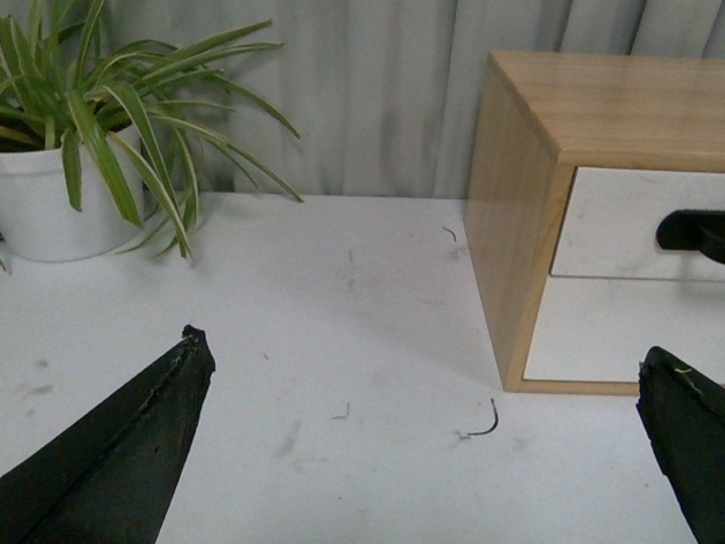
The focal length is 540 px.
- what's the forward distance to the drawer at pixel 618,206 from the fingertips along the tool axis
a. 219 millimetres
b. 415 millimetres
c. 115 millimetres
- a
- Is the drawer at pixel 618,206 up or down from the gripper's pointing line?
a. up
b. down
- b
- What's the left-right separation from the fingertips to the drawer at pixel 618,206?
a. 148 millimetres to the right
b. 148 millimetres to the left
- a
